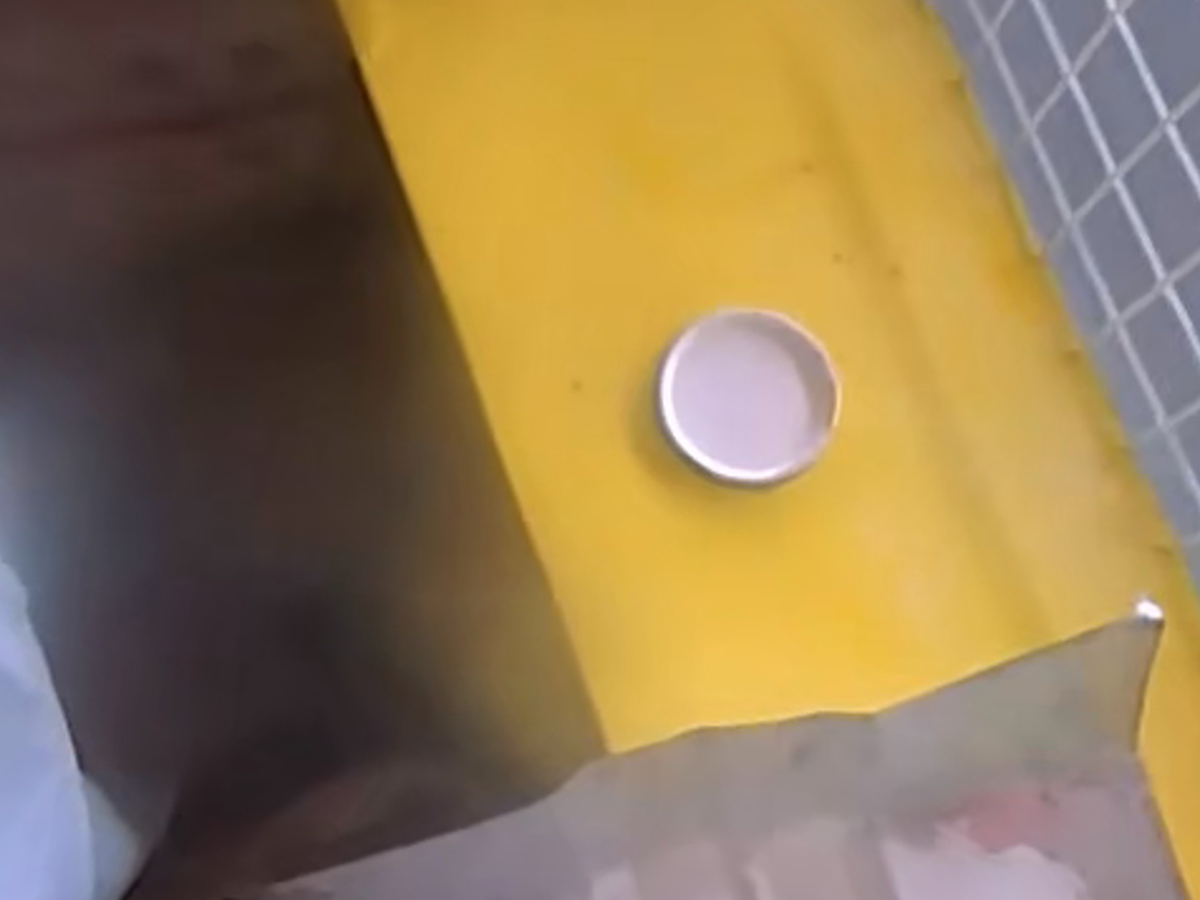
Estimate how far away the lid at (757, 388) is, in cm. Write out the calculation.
Endpoints: (653, 399), (839, 399)
Real size ≈ 9.7 cm
Size in the image = 839 − 653 = 186 px
Focal length ≈ 1430 px
Depth = focal length × real size / size in the image = 1430 × 9.7 / 186 = 74.6 cm
